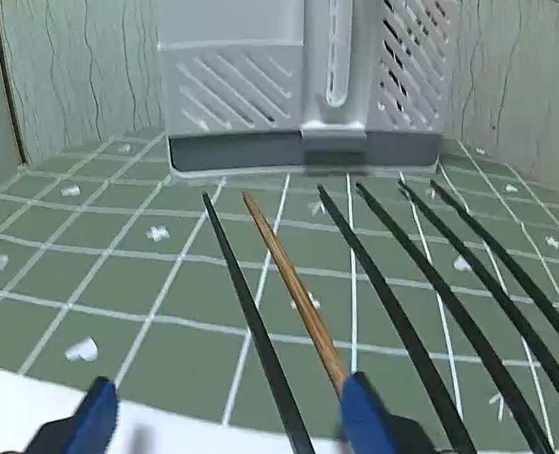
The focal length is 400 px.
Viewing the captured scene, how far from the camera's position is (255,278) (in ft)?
0.705

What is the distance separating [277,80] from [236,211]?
104mm

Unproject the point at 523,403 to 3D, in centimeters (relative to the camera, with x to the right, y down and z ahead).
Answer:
(11.6, 7.5, 14.9)

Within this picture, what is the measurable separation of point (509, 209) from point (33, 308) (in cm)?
36.3

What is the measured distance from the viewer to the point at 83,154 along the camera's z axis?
372 mm

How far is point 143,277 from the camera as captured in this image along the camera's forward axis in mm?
212

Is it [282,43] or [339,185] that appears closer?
[282,43]

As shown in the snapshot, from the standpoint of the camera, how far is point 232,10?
10.68 inches

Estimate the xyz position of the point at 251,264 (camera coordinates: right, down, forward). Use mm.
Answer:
(-16, 21, 225)

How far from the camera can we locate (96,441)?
0.277 ft

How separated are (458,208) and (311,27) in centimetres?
17.5

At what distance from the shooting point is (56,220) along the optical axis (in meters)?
0.262

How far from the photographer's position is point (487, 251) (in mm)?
250

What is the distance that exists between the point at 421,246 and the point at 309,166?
0.121 meters

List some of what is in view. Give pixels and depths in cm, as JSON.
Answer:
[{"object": "black chopstick", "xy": [273, 373], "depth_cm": 16.2}]

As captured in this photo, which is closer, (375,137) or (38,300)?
(38,300)

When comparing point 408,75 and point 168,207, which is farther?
point 408,75

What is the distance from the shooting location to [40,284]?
0.202 meters
